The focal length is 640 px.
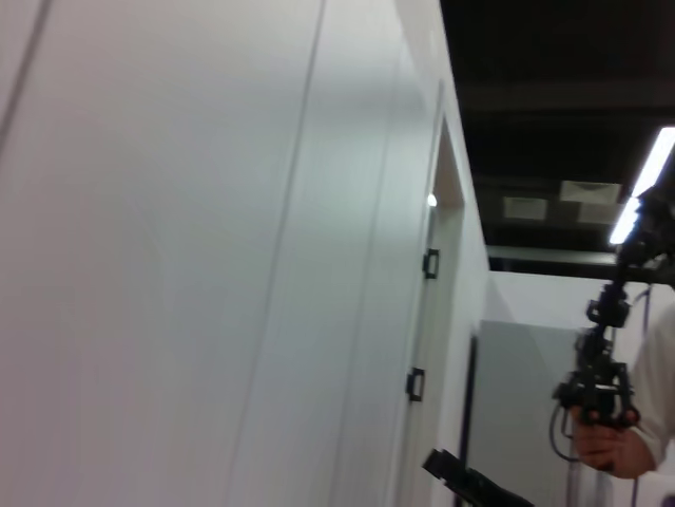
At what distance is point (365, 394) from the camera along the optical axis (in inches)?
31.04

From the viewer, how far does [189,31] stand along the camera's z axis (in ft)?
1.25

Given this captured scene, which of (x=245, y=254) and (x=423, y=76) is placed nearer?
(x=245, y=254)

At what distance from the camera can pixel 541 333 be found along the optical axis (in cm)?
166.7

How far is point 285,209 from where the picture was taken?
1.726ft

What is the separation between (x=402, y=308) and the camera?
3.064 ft

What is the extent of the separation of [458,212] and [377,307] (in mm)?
615

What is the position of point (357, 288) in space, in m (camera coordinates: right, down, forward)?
(0.030, 0.037, 0.725)

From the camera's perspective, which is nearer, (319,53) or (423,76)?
(319,53)

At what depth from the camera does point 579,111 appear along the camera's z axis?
124.14 inches

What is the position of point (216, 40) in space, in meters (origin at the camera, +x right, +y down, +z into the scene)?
(-0.072, -0.137, 0.411)

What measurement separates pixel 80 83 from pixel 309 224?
0.964 feet

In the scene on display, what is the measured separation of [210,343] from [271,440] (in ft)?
0.48

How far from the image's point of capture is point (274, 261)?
0.52m

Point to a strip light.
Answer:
[643,174]

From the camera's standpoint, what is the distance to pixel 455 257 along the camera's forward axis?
1326 mm

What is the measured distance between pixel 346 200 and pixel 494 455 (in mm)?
1086

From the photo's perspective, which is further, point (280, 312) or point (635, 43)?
point (635, 43)
